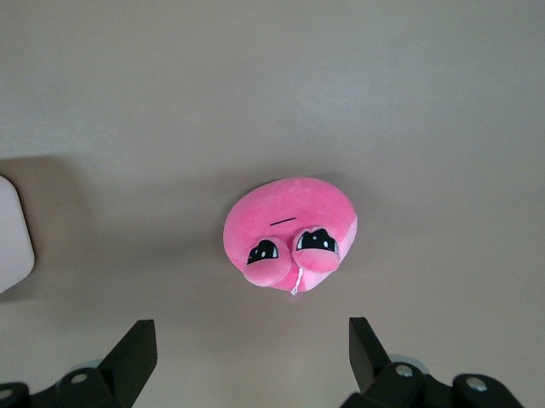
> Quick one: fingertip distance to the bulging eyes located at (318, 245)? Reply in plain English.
Straight-line range from the fingertips to the bulging eyes located at (318, 245): 21.7 cm.
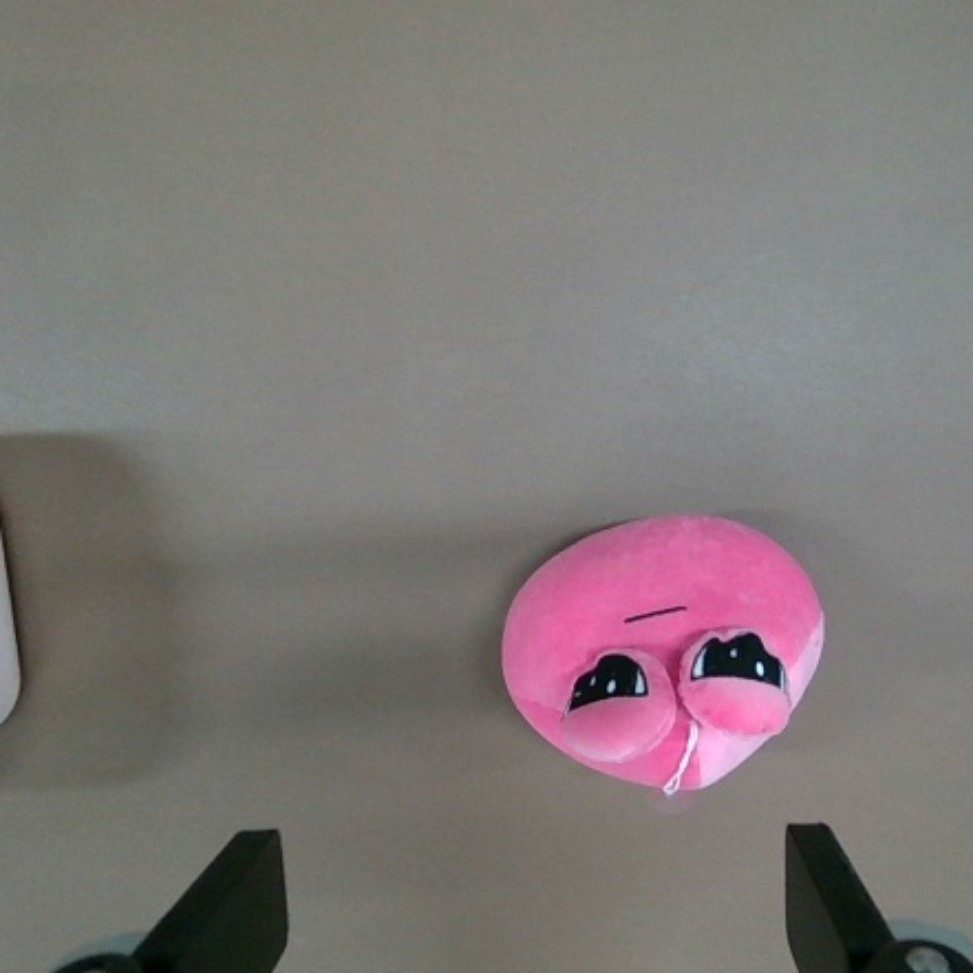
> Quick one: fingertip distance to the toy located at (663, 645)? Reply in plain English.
Straight-line range from the fingertips to the toy located at (663, 645): 28.6 cm.
